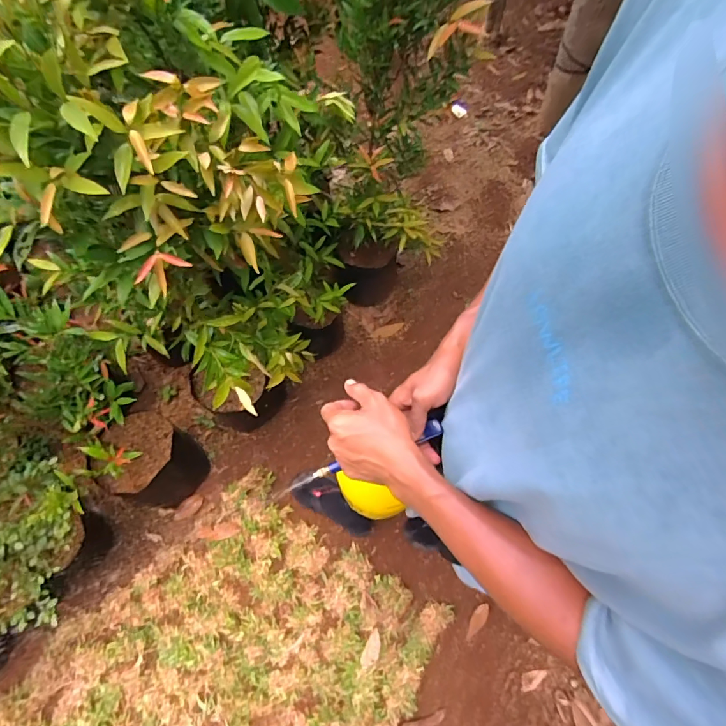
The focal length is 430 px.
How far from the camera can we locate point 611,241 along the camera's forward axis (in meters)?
0.207

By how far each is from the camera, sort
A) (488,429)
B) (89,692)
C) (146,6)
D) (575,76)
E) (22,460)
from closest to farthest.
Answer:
(488,429)
(146,6)
(22,460)
(89,692)
(575,76)

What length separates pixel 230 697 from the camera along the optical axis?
1057mm

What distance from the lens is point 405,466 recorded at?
1.332 feet

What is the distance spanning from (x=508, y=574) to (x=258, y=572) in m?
1.019

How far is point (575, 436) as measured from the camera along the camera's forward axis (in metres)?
0.231

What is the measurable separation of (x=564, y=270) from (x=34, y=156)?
0.506 metres

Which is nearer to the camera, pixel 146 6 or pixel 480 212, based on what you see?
pixel 146 6

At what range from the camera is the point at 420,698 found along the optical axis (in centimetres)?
108.4

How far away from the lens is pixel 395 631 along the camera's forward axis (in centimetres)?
113.6

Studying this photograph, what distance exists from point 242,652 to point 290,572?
21.5 centimetres

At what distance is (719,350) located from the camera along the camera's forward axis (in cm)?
15.7

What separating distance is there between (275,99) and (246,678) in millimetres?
1296

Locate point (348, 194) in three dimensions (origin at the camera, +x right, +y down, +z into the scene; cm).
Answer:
(-4.1, -48.2, 122.6)

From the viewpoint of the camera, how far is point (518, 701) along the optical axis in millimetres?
1102

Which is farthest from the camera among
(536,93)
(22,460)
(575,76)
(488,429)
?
(536,93)

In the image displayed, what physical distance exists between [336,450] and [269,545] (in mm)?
906

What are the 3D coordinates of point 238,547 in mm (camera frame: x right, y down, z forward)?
(-354, 522, 1212)

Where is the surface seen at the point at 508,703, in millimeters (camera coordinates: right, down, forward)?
(374, 879, 1101)

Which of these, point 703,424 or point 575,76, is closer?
point 703,424

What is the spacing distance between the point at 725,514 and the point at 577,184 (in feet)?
0.581

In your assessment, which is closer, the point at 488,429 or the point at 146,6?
the point at 488,429

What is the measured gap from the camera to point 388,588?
1168mm
